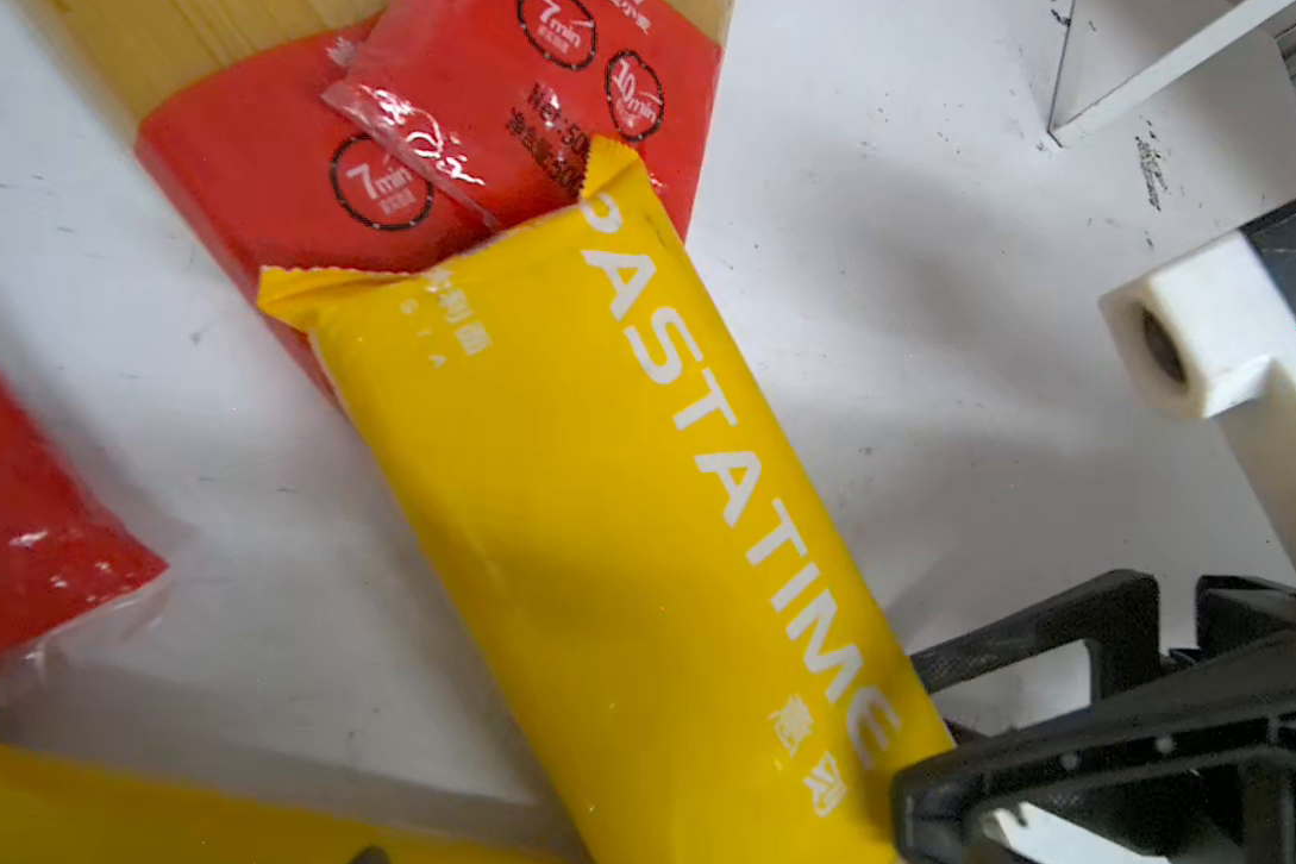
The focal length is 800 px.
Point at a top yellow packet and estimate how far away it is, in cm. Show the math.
Position in the image: (552, 399)
Opposite edges: (491, 667), (808, 480)
Span in the image = sqrt((808 - 491)**2 + (667 - 480)**2) = 368 px
Real span ~ 7.7 cm
Distance = focal length * real span / span in the image = 800 * 7.7 / 368 = 16.7 cm
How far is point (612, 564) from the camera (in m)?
0.150
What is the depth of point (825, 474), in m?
0.247
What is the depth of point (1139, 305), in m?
0.172
